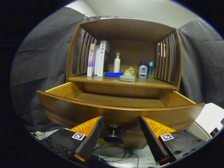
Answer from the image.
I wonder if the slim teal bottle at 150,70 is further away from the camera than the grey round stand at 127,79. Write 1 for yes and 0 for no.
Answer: 1
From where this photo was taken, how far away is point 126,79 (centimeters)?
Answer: 33.4 centimeters
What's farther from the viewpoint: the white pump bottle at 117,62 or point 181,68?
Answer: The white pump bottle at 117,62
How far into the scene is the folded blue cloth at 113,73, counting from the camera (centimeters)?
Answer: 48.9 centimeters
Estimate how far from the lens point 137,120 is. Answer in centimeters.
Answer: 12.2 centimeters
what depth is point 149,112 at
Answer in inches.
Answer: 4.6 inches
